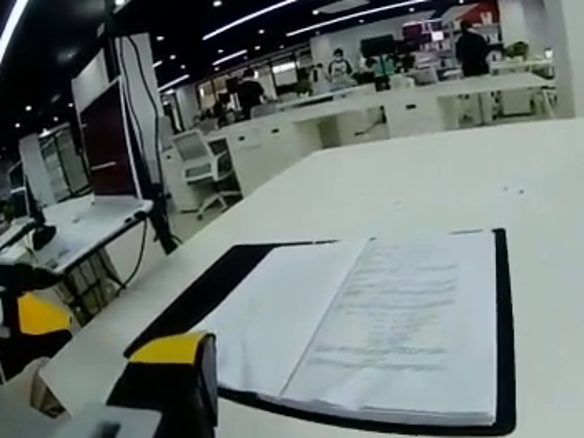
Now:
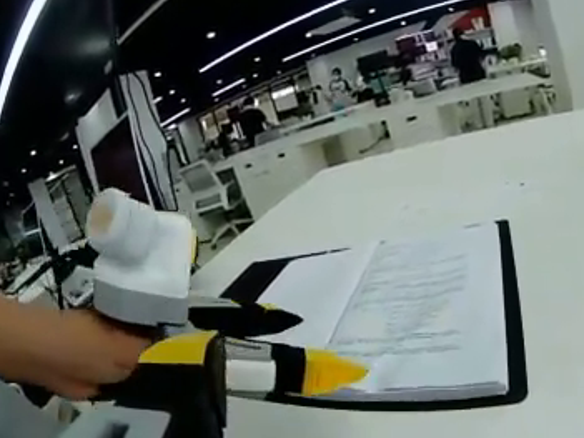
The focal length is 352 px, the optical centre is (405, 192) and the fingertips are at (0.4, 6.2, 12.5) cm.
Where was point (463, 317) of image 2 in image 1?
[452, 334]
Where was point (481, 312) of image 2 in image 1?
[471, 331]
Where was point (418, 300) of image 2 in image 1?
[406, 310]
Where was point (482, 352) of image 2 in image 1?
[469, 377]
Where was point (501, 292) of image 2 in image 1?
[494, 310]
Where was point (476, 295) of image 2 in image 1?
[467, 311]
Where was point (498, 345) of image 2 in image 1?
[487, 370]
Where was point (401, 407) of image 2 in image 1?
[382, 427]
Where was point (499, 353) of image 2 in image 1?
[488, 380]
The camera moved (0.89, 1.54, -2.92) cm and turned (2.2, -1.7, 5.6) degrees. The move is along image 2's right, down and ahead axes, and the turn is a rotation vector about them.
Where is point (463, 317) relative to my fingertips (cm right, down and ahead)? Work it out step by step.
In image 1: (452, 334)
Lens distortion: too large to triangulate
Depth by eye ≈ 32.4 cm
Right of the camera ≈ 5.6 cm
Down from the camera ≈ 12.1 cm
From the fingertips = (right, down, depth) - fingertips = (5.6, 12.1, 32.4) - (0.4, 6.2, 12.5) = (5.2, 5.9, 19.9) cm
Is that point where the fingertips would close? no
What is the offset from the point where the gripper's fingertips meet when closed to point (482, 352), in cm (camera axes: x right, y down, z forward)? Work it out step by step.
In image 1: (469, 377)
Lens distortion: too large to triangulate
Depth by eye ≈ 27.3 cm
Right of the camera ≈ 6.5 cm
Down from the camera ≈ 13.7 cm
From the fingertips = (right, down, depth) - fingertips = (6.5, 13.7, 27.3) - (0.4, 6.2, 12.5) = (6.1, 7.5, 14.8) cm
Is that point where the fingertips would close? no
